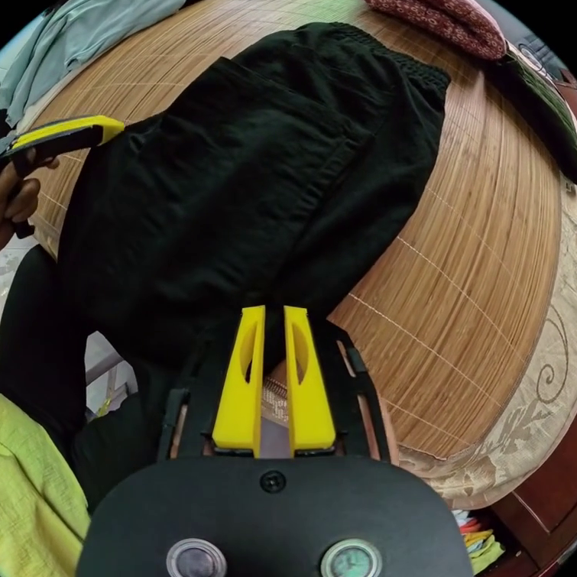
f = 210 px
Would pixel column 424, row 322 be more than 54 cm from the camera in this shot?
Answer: no
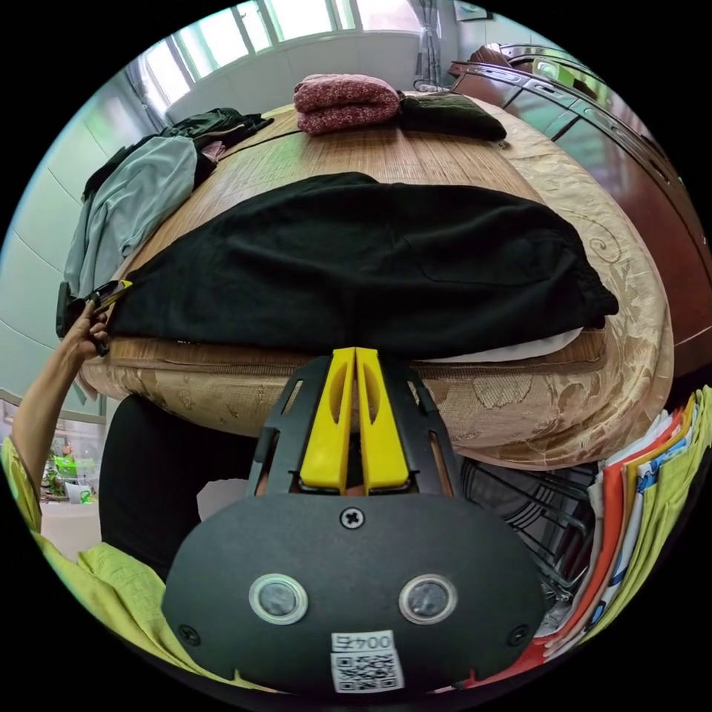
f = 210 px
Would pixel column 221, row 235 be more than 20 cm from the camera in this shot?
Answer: yes
